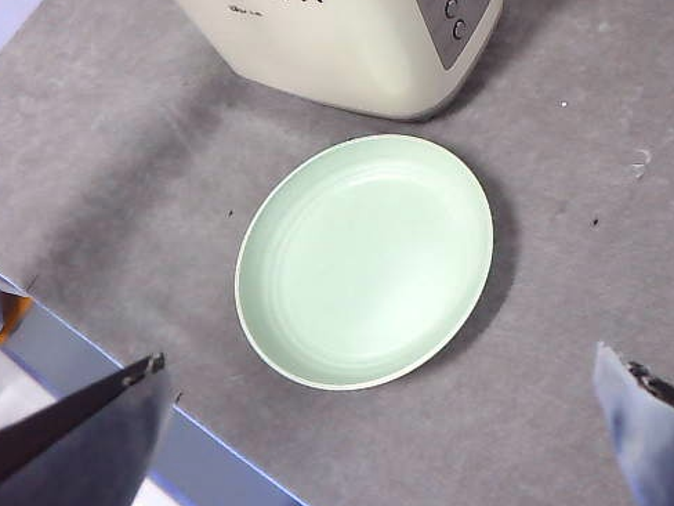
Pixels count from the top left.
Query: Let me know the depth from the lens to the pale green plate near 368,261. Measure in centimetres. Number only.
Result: 46.1
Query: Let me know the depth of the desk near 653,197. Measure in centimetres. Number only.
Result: 39.2
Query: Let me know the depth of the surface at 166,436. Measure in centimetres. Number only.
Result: 117.8
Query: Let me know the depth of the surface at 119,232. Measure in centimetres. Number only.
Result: 59.0
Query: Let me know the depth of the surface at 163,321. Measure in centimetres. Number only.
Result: 52.5
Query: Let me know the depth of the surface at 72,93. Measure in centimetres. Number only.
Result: 71.6
